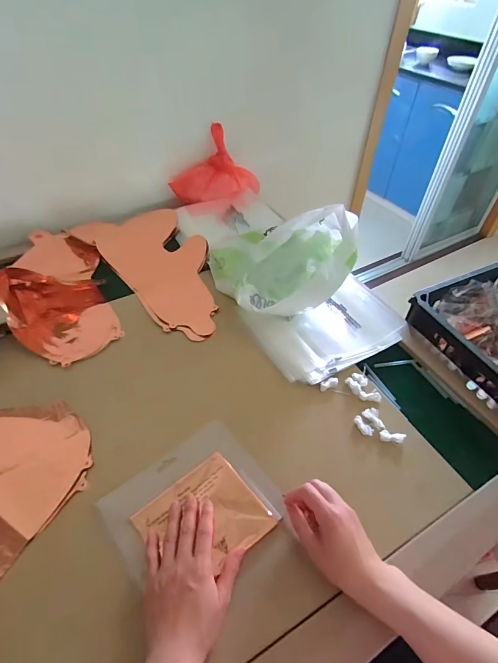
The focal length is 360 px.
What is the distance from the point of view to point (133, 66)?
0.77m

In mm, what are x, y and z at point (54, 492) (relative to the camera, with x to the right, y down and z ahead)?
(-252, 209, 470)

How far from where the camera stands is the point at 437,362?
64.3cm

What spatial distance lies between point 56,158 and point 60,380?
475 millimetres

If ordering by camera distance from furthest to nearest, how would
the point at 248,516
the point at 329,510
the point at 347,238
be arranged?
the point at 347,238, the point at 248,516, the point at 329,510

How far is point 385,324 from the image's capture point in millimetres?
670

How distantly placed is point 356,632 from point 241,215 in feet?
2.65

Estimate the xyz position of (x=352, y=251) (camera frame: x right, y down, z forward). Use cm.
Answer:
(19.2, -14.9, 67.2)

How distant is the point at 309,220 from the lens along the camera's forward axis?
2.083ft

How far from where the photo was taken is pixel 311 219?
0.64m

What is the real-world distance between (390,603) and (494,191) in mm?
2443

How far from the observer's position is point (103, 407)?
2.463 feet

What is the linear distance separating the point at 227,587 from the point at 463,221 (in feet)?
7.84

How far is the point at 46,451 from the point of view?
0.50m

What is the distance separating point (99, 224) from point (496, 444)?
909 millimetres

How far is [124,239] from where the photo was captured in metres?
0.84

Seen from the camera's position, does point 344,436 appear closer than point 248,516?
No

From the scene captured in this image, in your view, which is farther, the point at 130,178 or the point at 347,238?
the point at 130,178

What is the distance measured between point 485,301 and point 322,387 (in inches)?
17.19

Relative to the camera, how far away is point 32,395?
2.140ft

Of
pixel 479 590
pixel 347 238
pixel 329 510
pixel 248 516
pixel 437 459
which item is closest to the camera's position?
pixel 329 510

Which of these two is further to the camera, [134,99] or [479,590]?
[479,590]

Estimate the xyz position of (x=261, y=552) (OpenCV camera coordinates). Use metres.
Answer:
(0.015, 0.268, 0.438)
